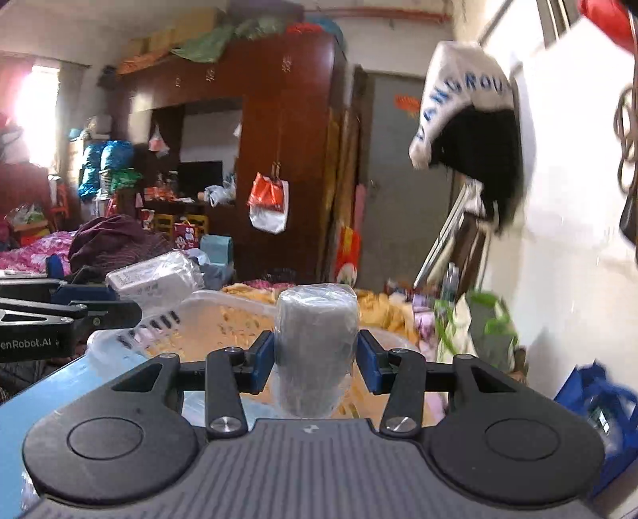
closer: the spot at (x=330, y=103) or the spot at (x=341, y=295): the spot at (x=341, y=295)
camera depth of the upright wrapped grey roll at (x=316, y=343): 12.2 cm
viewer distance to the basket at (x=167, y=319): 30.2 cm
